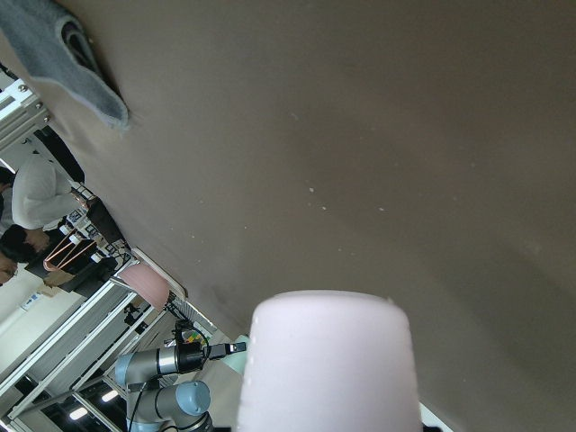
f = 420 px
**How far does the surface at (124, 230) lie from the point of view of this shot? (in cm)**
I'd say 116.2 cm.

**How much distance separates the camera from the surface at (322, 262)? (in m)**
0.313 m from the camera.

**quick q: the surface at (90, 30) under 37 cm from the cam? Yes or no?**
yes

